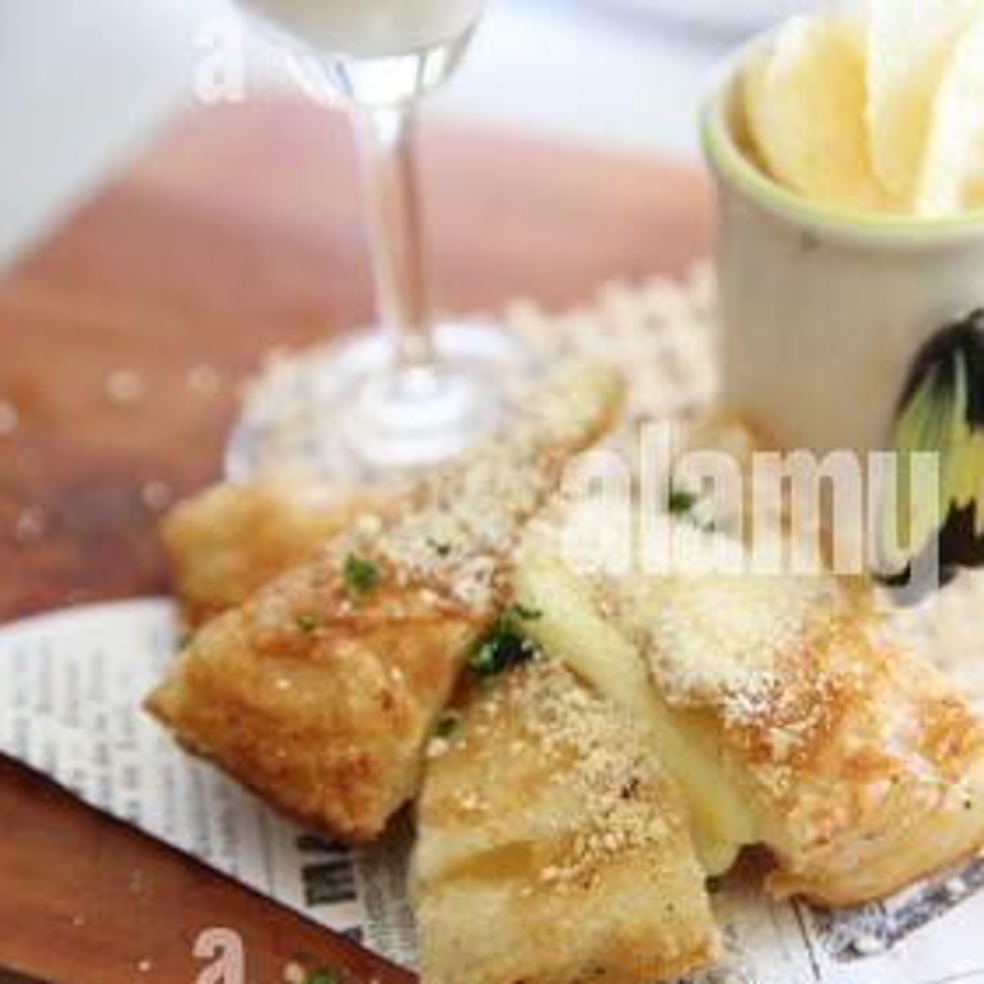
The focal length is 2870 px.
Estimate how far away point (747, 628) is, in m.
0.480
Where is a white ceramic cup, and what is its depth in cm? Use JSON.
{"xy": [901, 285], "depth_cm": 51.4}
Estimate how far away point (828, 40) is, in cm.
51.8
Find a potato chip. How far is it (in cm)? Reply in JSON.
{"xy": [814, 113], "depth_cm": 51.9}
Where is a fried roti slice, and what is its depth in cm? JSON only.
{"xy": [772, 702], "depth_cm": 46.7}
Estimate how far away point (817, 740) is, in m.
0.463
